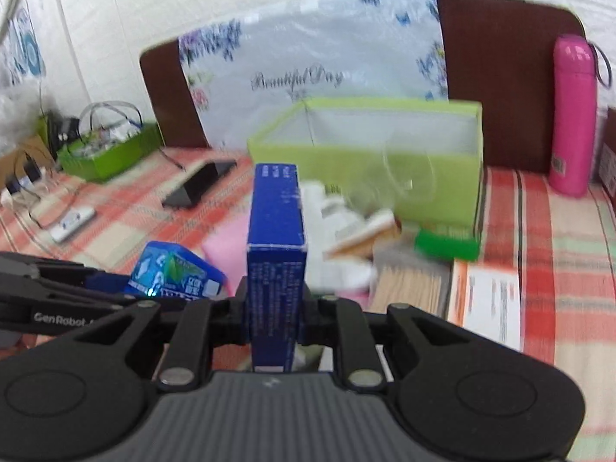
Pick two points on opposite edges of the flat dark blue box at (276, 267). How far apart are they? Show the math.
Physical span ≈ 1.6 cm
Opposite edges: (247, 267), (305, 268)
Span in pixels = √((305 - 247)² + (268 - 267)²) = 58 px
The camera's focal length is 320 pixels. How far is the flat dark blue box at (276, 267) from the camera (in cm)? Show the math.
Distance from the camera = focal length · physical span / span in pixels = 320 · 1.6 / 58 = 8.8 cm
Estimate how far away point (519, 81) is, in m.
0.302
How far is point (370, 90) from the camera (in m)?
0.434
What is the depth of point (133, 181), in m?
0.628
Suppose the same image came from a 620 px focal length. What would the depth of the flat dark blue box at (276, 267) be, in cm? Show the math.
Distance from the camera = focal length · physical span / span in pixels = 620 · 1.6 / 58 = 17.1 cm
